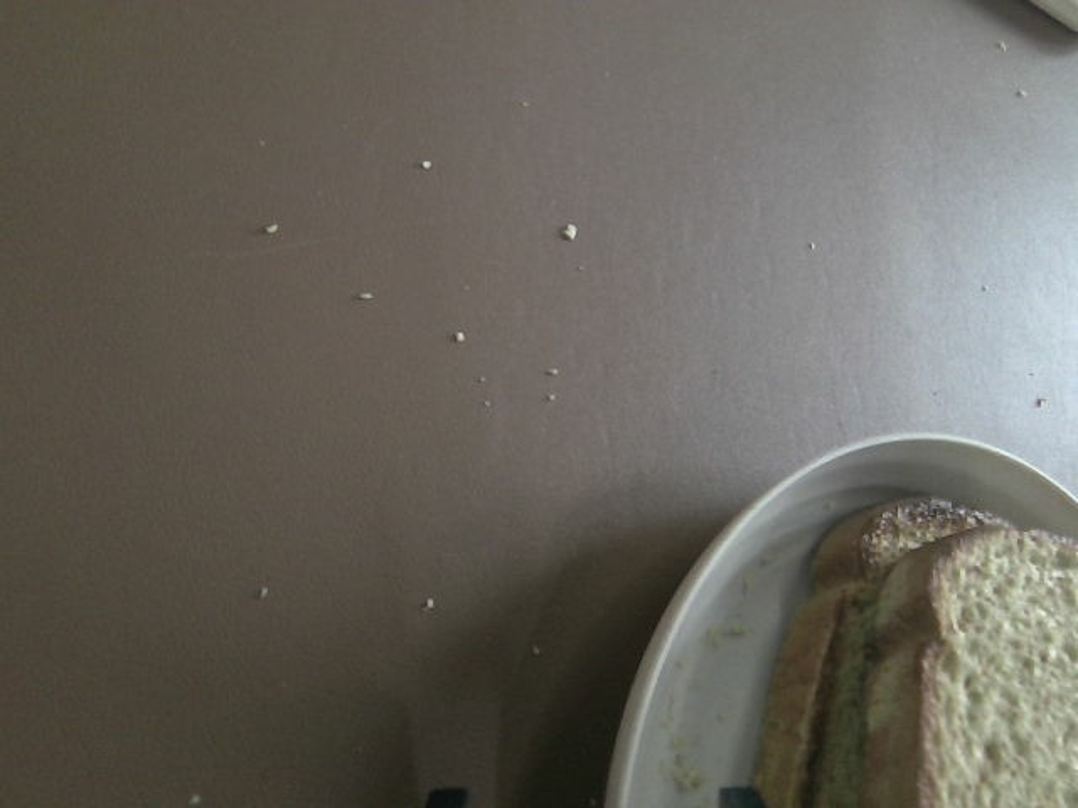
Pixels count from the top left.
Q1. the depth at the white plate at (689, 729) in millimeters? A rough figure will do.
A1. 182 millimetres or so.

